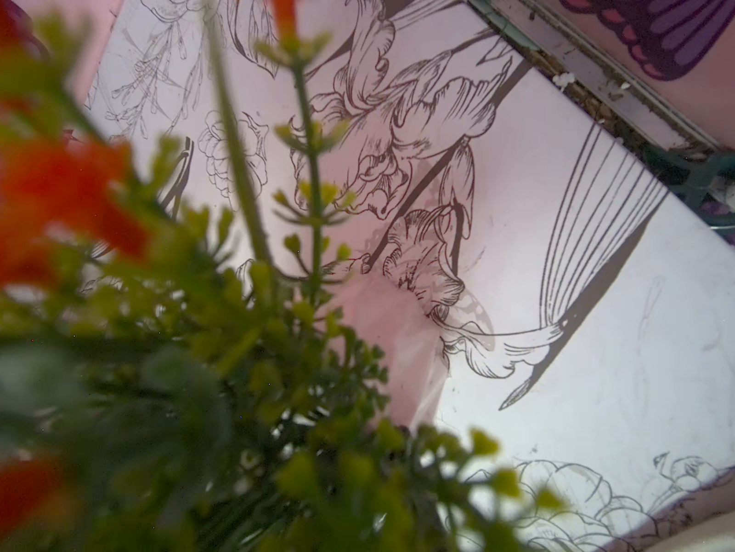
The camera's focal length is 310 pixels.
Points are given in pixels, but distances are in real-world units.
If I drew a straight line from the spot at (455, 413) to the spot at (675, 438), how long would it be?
8.6 centimetres

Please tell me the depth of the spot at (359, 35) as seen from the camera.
16.0 centimetres

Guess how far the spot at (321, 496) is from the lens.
6.8 centimetres

